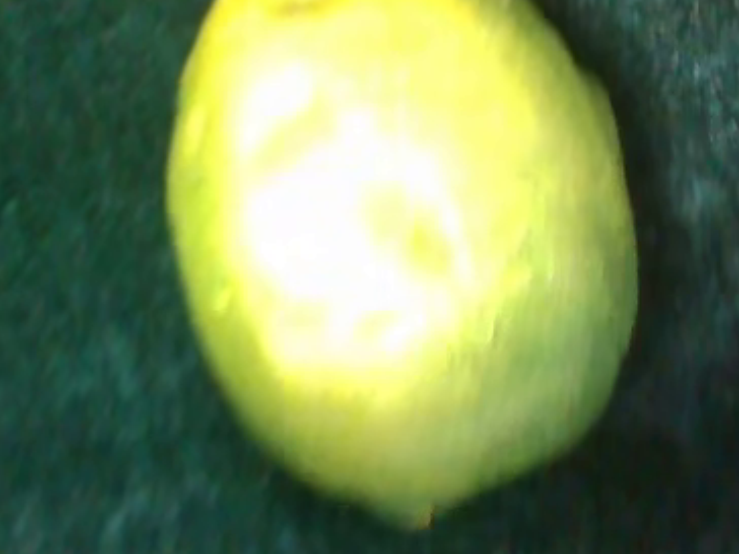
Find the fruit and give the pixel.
x=400, y=208

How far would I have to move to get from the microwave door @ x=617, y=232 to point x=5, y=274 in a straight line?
not in the image

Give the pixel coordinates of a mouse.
not in the image

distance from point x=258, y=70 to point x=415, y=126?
2.1 cm

